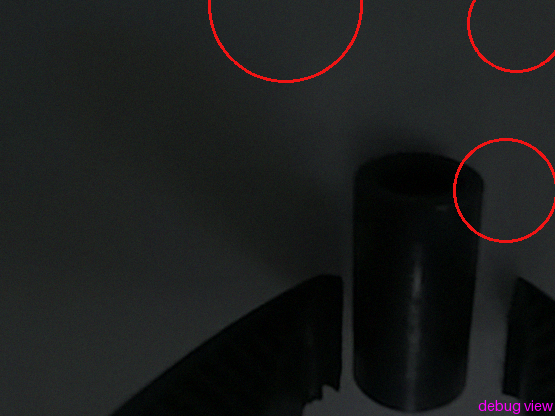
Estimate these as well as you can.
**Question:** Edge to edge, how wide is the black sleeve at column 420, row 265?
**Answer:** 1.9 cm.

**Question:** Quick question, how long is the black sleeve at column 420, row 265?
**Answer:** 4.1 cm.

